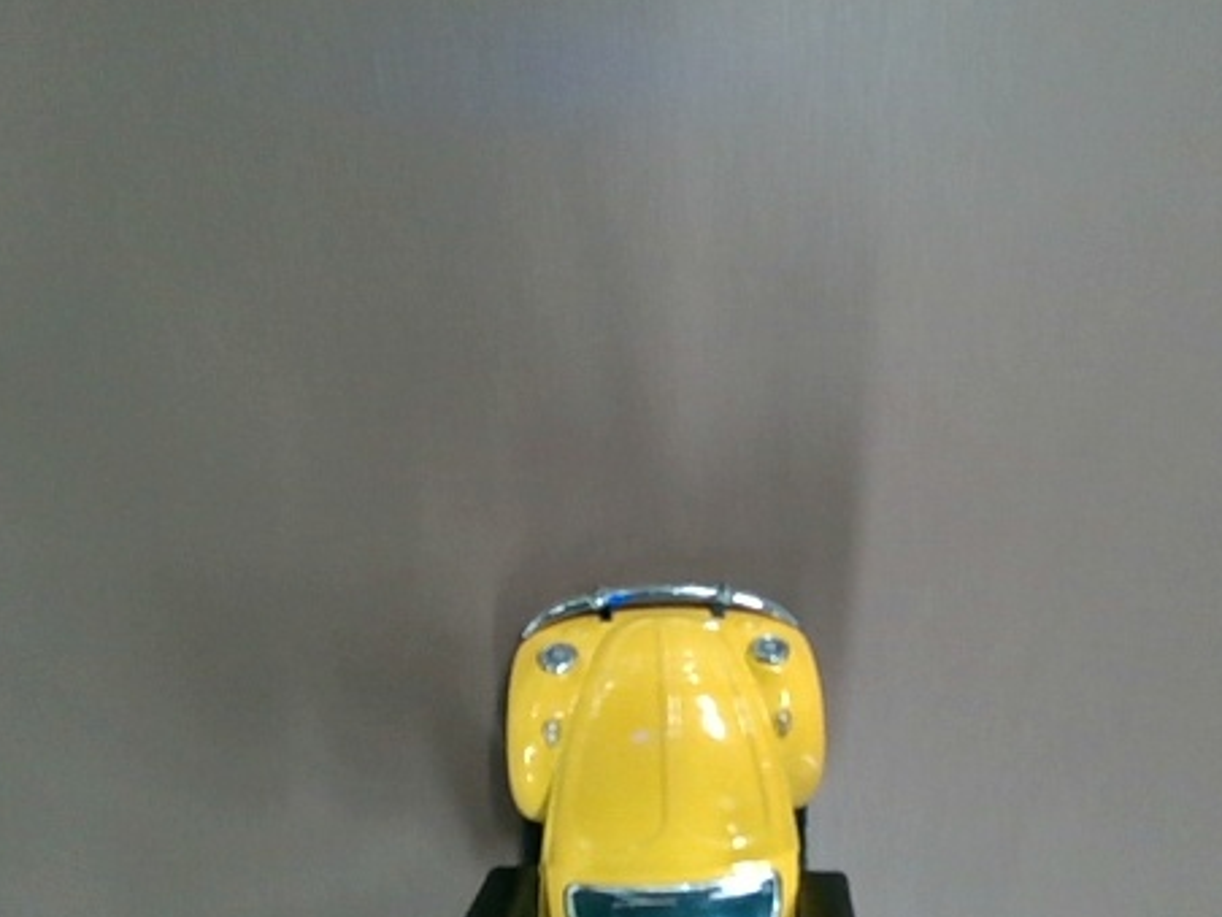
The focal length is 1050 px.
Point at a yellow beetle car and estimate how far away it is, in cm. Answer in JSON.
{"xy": [666, 710], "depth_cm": 13.7}
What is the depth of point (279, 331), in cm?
14.1
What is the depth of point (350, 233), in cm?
14.0
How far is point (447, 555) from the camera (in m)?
0.148
